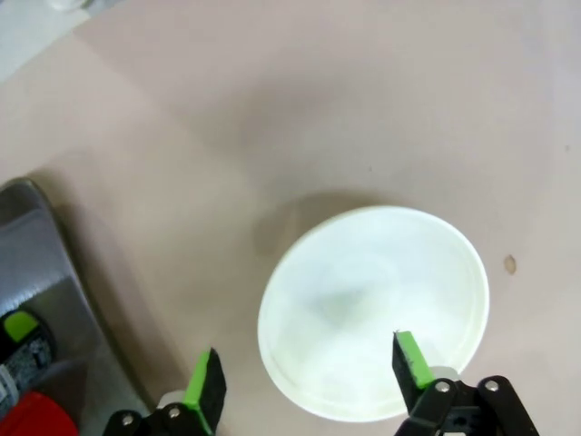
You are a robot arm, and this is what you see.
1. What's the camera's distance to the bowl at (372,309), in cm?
18.6 cm
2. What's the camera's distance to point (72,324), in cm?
18.4 cm
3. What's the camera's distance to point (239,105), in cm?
16.4 cm
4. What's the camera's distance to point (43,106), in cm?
15.7 cm
